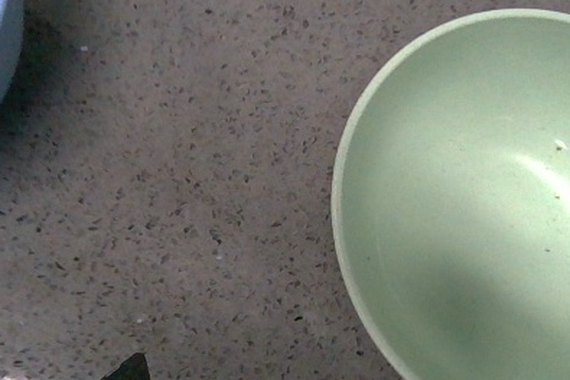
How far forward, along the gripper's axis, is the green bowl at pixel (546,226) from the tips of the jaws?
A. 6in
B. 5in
B. 5in
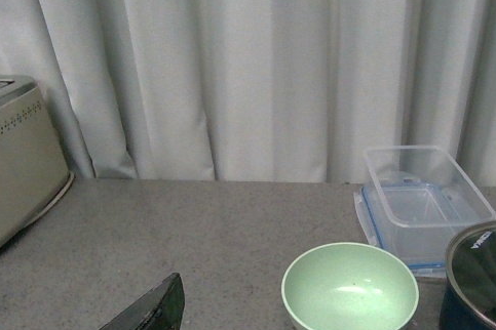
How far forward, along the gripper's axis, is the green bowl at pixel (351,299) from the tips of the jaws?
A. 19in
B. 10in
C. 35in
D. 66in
B. 10in
